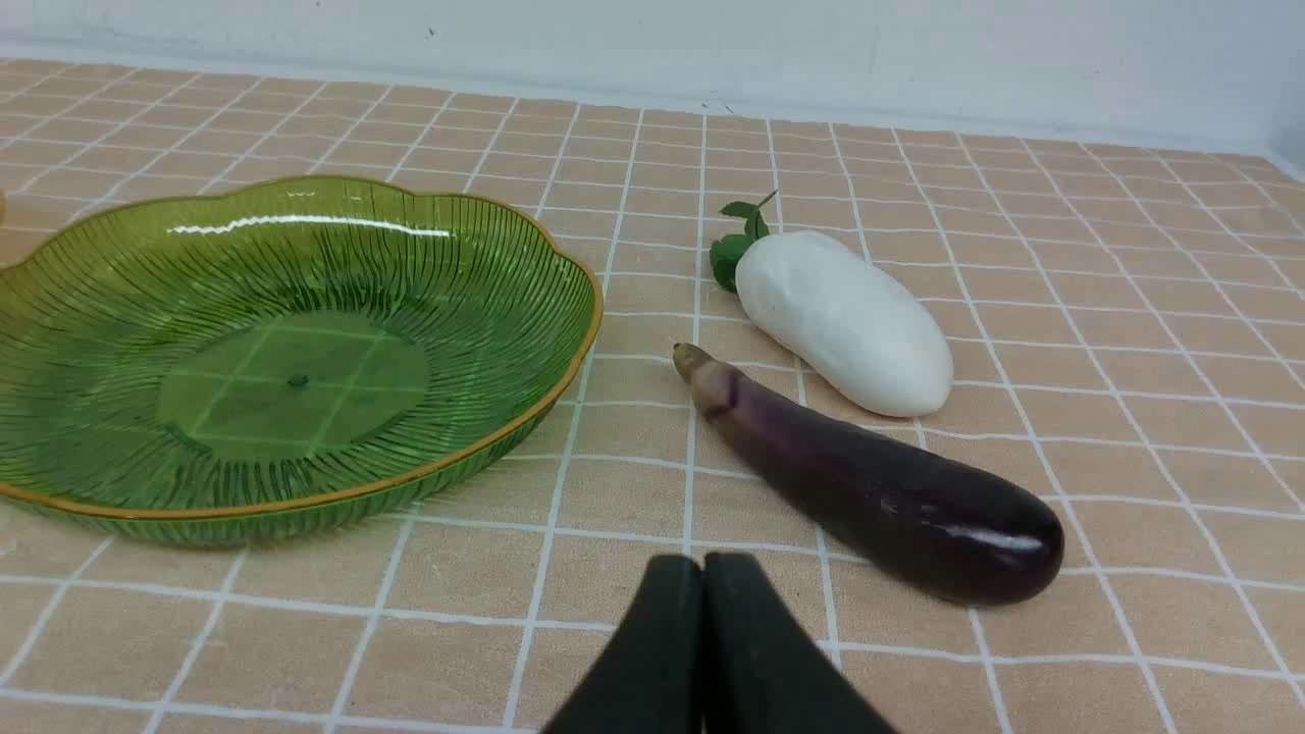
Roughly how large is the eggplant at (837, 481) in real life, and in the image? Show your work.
True size ≈ 13.8 cm
Endpoints: (711, 426), (1056, 576)
Size in pixels = √((1056 - 711)² + (576 - 426)²) = 376 px
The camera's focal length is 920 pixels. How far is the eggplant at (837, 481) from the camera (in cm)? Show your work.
Depth = focal length × true size / size in pixels = 920 × 13.8 / 376 = 33.8 cm
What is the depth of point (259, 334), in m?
0.424
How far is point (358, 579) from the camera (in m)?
0.309
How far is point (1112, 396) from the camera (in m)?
0.428
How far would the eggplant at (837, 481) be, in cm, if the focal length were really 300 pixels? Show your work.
Depth = focal length × true size / size in pixels = 300 × 13.8 / 376 = 11.0 cm
